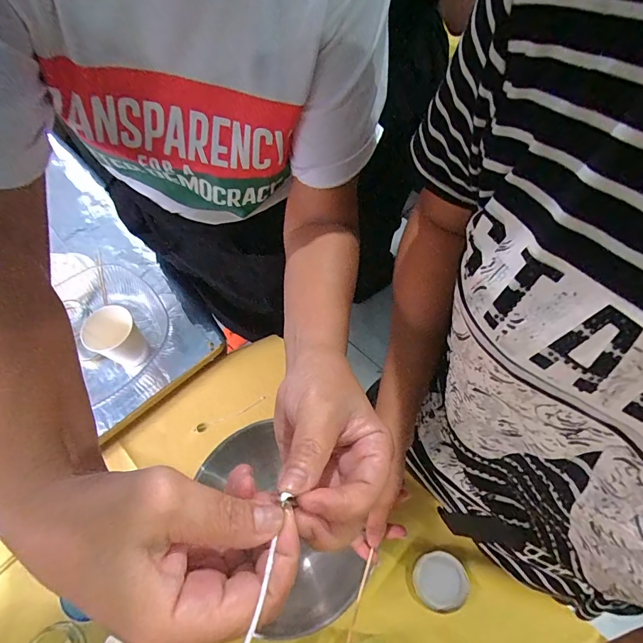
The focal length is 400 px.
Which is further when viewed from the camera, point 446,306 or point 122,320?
point 122,320

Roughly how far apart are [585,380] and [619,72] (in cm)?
13.2

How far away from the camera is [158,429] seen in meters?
0.64

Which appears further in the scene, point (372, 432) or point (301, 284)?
point (301, 284)

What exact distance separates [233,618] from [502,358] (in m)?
0.18

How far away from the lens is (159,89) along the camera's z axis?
0.34 m

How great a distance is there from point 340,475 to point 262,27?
0.34 meters

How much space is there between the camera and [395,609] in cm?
53.1

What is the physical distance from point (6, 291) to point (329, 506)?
25.0cm

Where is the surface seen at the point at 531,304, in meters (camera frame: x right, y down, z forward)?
(0.105, -0.008, 0.200)

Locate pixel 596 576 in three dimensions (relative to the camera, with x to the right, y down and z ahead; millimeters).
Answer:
(160, 149, 235)

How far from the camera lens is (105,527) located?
0.17m

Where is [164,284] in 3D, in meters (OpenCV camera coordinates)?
(-0.284, -0.066, 0.727)

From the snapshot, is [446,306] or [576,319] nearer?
[576,319]

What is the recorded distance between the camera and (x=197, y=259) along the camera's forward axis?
23.59 inches

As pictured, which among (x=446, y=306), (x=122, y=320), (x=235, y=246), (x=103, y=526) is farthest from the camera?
(x=122, y=320)

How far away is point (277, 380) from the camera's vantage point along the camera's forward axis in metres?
0.68

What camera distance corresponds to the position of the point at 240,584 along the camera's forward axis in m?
0.18

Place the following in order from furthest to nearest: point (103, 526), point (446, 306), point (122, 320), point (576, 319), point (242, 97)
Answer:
point (122, 320)
point (446, 306)
point (242, 97)
point (576, 319)
point (103, 526)

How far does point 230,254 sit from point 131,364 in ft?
0.82

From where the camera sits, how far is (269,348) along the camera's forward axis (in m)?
0.70

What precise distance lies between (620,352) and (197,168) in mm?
365

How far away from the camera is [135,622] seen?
0.16 m
